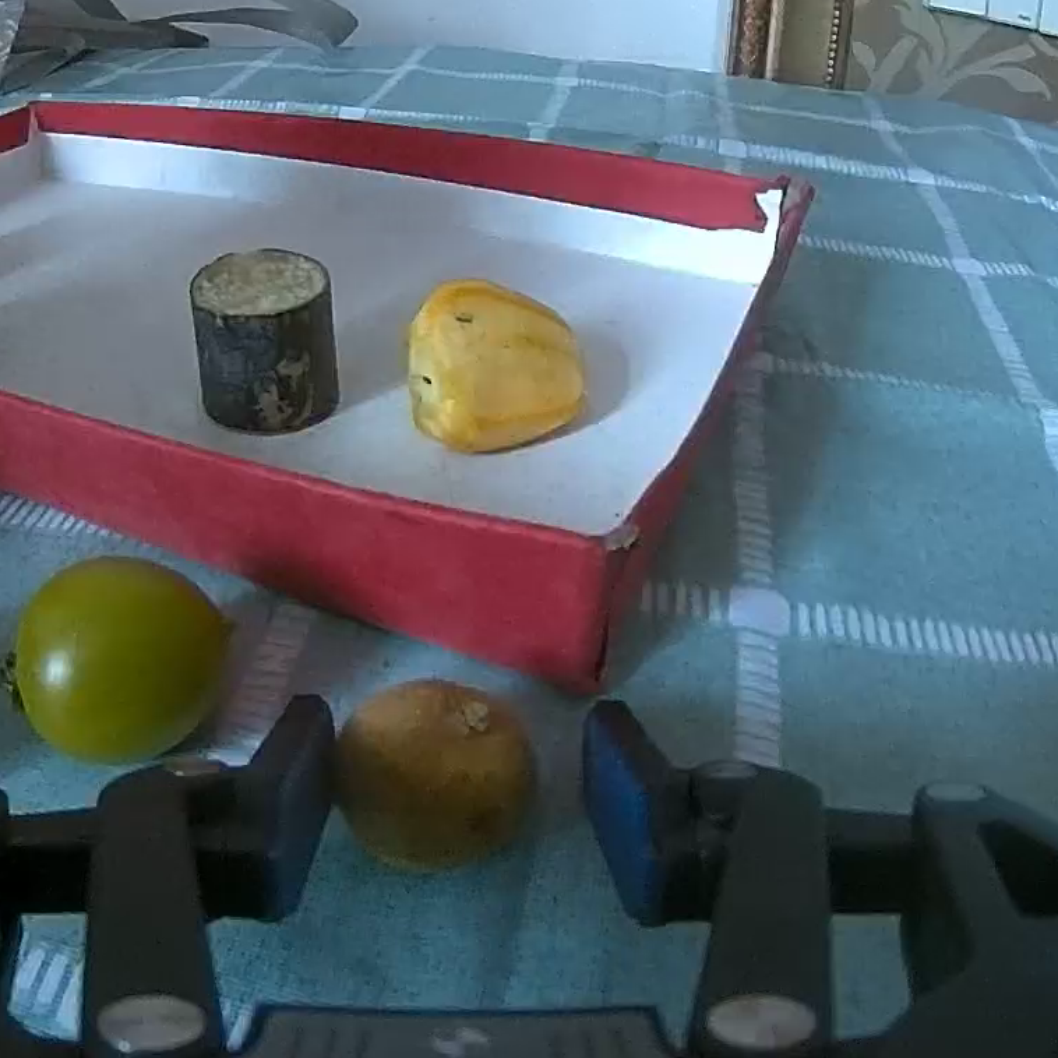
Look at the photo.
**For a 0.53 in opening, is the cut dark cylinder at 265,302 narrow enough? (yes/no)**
No

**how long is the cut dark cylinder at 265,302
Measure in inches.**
1.8 in

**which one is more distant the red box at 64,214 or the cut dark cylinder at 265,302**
The red box

